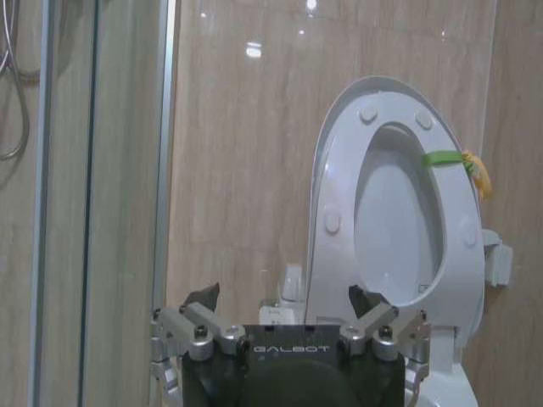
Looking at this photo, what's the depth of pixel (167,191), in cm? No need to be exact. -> 87
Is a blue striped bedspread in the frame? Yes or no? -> No
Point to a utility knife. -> No utility knife visible
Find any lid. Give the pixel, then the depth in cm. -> (398,212), 66 cm
